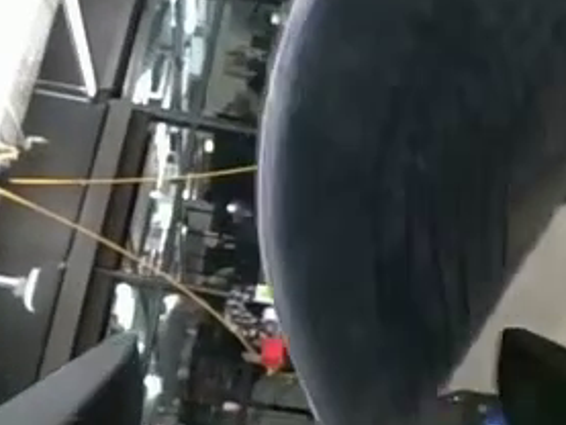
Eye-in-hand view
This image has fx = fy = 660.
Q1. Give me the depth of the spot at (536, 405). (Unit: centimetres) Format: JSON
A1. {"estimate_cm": 9.5}

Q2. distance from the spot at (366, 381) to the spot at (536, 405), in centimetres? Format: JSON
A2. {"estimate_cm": 2.5}

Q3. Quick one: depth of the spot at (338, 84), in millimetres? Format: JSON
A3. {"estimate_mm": 78}

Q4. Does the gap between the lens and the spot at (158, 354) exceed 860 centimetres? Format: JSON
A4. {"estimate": false}

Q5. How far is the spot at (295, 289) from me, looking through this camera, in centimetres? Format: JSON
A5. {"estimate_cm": 8.8}

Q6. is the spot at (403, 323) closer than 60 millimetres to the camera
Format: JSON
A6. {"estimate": false}

